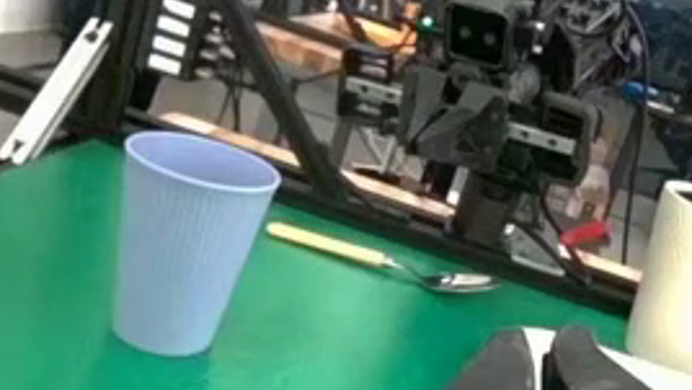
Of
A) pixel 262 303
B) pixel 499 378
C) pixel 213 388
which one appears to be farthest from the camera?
pixel 262 303

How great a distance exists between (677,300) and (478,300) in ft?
0.509

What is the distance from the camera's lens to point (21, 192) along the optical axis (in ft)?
2.044

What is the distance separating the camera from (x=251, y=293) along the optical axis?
1.877 feet

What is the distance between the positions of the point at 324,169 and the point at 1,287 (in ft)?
1.005

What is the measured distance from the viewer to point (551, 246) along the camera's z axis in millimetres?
732

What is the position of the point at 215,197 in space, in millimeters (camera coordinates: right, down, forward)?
(-63, 2, 434)

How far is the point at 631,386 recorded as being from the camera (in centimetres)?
8.2

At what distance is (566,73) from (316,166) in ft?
0.861

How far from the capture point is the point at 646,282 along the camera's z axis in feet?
2.014

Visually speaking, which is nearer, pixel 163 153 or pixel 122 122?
pixel 163 153

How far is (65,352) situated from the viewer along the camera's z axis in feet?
1.507

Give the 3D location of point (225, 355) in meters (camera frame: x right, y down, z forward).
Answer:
(-0.067, 0.092, 0.492)

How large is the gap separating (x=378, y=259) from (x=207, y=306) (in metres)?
0.218

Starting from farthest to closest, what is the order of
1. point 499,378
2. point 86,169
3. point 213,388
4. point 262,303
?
point 86,169 → point 262,303 → point 213,388 → point 499,378

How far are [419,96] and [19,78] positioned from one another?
1.407 feet

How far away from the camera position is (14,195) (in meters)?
0.615

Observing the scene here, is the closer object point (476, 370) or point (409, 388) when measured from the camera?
point (476, 370)

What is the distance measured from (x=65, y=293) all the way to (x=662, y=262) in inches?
15.81

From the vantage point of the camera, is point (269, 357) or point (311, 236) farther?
point (311, 236)

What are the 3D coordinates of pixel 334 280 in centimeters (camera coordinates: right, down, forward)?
(-0.6, 6.3, 62.3)

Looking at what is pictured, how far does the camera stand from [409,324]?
0.586m

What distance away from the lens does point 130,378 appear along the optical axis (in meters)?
0.449
